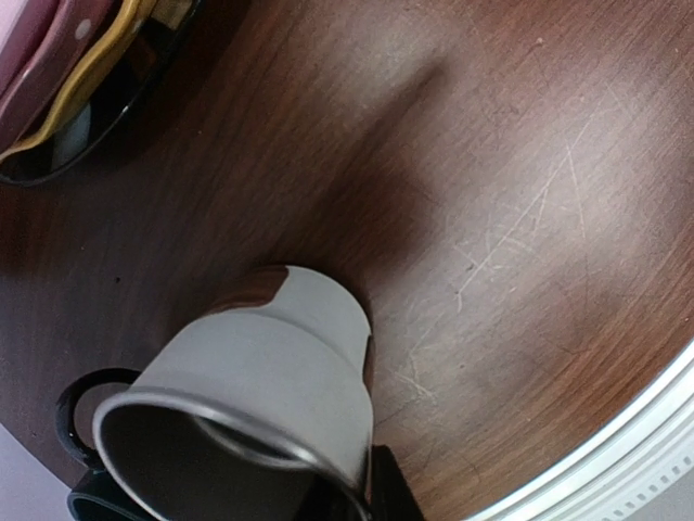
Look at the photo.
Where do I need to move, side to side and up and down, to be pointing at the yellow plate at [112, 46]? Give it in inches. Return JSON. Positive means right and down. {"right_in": -3.0, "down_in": -4.6}
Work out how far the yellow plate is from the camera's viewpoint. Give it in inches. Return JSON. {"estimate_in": 3.2}
